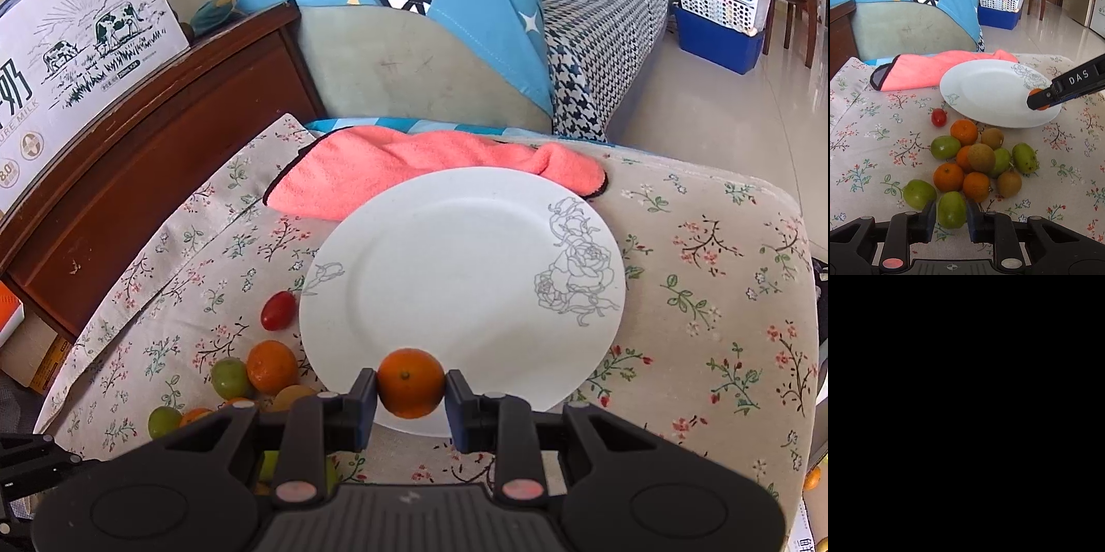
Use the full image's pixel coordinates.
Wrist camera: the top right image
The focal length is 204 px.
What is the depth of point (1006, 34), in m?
1.43
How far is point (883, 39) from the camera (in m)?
0.43
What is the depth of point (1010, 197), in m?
0.21
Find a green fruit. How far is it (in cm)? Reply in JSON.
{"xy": [952, 209], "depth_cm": 14.5}
